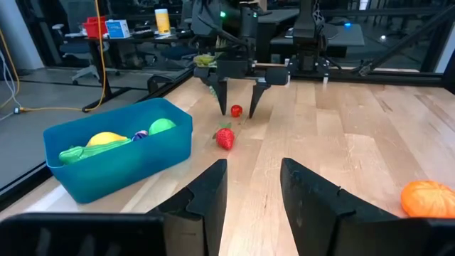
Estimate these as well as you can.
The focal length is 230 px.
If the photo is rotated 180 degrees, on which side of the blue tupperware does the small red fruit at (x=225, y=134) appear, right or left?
left
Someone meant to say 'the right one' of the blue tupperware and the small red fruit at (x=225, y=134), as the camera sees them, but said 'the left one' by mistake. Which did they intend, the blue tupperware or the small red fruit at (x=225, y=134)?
the small red fruit
